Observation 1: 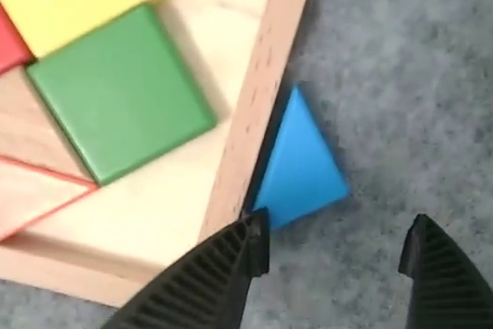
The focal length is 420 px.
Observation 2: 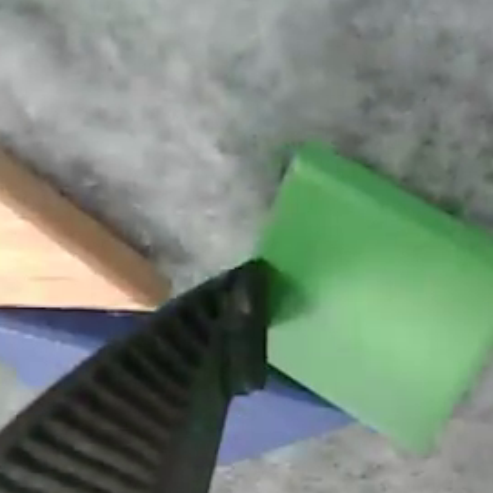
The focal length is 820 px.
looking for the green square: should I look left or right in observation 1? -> left
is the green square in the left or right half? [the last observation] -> right
